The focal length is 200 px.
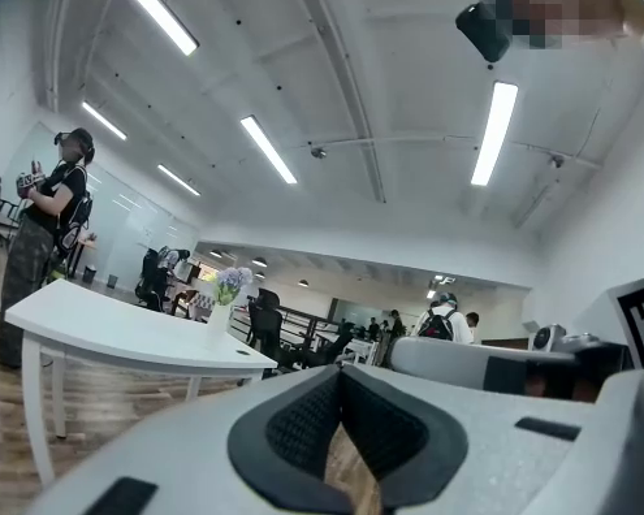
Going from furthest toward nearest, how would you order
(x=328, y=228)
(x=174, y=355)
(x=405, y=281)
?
(x=405, y=281) > (x=328, y=228) > (x=174, y=355)

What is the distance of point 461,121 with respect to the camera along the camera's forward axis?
1.843 meters

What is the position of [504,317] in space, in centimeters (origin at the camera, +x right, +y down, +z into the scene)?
(419.5, 134.6, 333.0)

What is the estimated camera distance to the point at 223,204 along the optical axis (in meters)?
5.967

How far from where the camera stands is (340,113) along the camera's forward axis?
2.527 meters

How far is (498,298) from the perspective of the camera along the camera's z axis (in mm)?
3740

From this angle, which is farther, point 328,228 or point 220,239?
point 220,239

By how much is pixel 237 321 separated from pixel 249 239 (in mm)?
2049

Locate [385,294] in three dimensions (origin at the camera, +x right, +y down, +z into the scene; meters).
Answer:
(1.787, 1.037, 5.270)

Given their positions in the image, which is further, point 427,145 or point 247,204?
point 247,204

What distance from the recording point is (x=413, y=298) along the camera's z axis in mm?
4959

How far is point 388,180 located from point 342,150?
0.932 m

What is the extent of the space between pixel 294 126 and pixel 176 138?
10.541 ft

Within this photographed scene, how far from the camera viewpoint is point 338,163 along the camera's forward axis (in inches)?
135.63

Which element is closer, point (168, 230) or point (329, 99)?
point (329, 99)

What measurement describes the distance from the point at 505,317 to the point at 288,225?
5561 mm

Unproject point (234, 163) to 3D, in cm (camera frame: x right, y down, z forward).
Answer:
(-210.6, -227.5, 438.8)

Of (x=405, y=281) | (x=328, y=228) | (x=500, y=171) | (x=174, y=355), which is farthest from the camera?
(x=405, y=281)

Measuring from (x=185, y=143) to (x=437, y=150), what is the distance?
210.16 inches

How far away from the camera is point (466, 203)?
9.713 ft

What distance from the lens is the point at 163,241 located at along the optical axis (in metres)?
4.795

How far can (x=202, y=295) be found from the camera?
10.251ft

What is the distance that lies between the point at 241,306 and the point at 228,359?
111.08 inches
